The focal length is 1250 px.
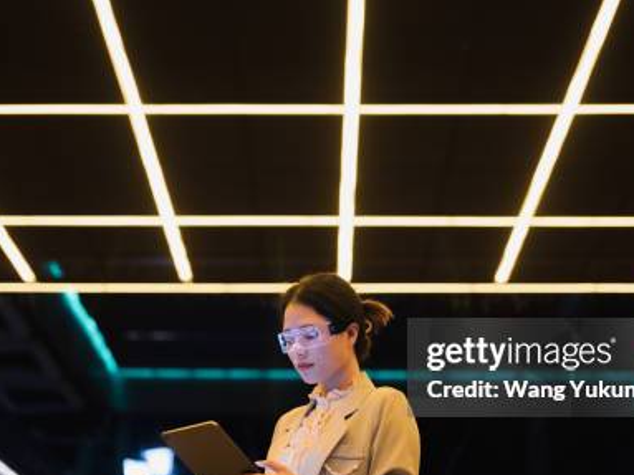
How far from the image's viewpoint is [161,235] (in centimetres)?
983

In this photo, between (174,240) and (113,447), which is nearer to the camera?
(174,240)

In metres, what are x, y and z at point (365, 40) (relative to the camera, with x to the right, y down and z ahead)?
(0.26, -1.07, 6.79)

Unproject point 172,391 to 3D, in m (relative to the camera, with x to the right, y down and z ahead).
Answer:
(-1.50, 1.61, 13.00)

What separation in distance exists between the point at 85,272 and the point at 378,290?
8.26 feet

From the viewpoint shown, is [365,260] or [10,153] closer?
[10,153]

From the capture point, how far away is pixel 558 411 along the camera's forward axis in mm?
10108

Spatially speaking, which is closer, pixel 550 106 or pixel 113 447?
pixel 550 106

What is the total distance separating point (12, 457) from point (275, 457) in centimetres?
1113

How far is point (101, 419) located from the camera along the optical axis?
1367cm

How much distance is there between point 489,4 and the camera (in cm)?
646

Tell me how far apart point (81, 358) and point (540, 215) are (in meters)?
5.89

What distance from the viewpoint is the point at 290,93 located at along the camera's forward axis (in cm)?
745

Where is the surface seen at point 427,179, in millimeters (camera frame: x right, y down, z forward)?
(776, -405, 8741)

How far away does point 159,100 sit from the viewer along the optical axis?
7566 mm

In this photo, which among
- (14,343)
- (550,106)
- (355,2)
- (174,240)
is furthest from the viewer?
(14,343)

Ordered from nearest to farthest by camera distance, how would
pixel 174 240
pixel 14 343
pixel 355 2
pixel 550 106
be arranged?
1. pixel 355 2
2. pixel 550 106
3. pixel 174 240
4. pixel 14 343

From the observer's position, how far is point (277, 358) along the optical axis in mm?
12406

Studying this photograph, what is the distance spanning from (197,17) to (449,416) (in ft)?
14.1

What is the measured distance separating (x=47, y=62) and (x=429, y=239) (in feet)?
12.6

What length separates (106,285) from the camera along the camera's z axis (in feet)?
35.4

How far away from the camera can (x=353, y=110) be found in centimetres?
764

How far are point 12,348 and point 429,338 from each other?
4.46m
